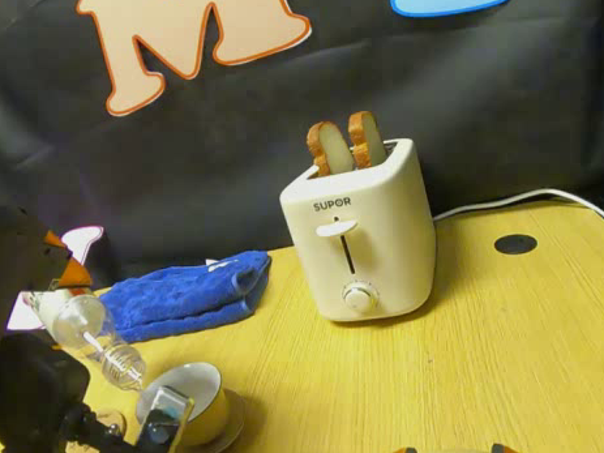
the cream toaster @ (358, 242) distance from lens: 39.1 centimeters
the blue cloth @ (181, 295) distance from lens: 61.0 centimeters
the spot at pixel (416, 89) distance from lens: 57.1 centimeters
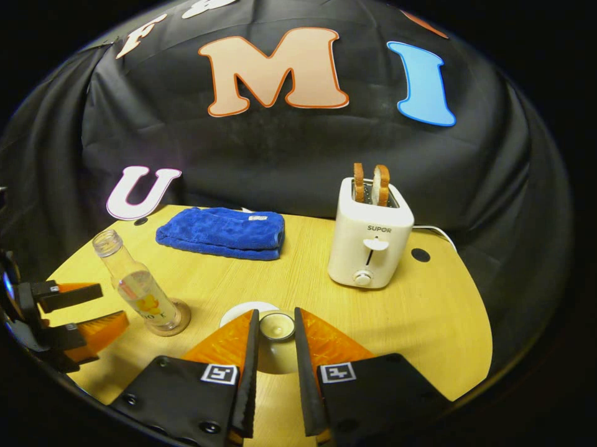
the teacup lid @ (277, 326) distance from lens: 12.6 centimeters
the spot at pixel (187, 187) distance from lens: 64.6 centimeters
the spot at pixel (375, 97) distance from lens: 38.2 centimeters
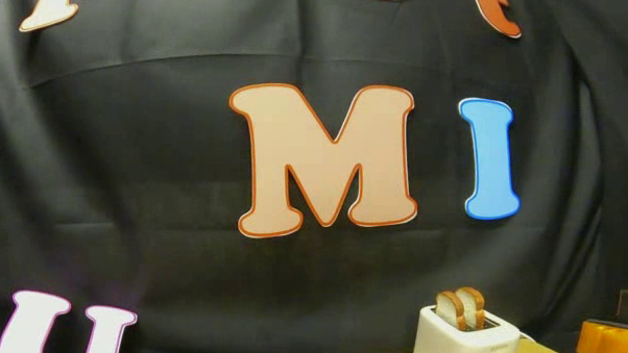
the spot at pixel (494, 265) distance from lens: 65.1 centimeters
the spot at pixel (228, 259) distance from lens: 58.9 centimeters
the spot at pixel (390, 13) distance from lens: 69.7 centimeters
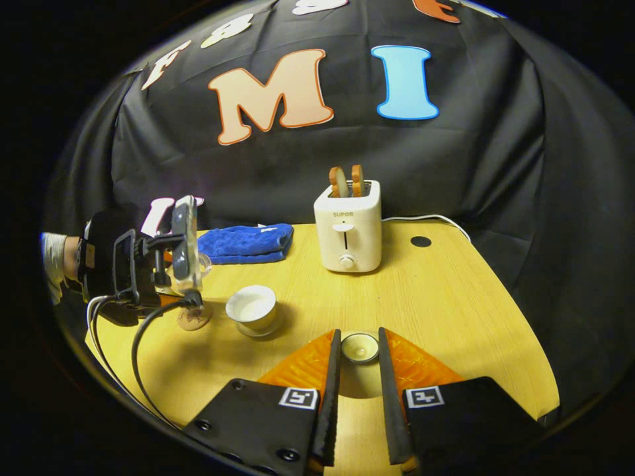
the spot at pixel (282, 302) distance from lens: 39.4 centimeters
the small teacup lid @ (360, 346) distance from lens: 12.5 centimeters
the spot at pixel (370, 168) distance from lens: 56.9 centimeters
